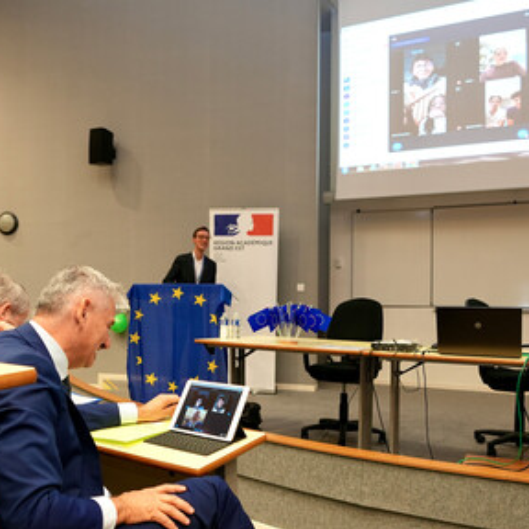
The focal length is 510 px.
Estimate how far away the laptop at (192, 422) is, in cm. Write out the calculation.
Opposite edges: (147, 442), (249, 388)
Actual size ~ 35.5 cm
Size in the image = sqrt((249 - 147)**2 + (442 - 388)**2) = 115 px
Distance from the camera = focal length * actual size / size in the image = 510 * 35.5 / 115 = 157.4 cm
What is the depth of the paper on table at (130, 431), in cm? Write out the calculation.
Opposite edges: (92, 437), (169, 427)
Actual size ~ 24.4 cm
Size in the image = sqrt((169 - 92)**2 + (437 - 427)**2) = 78 px
Distance from the camera = focal length * actual size / size in the image = 510 * 24.4 / 78 = 159.5 cm
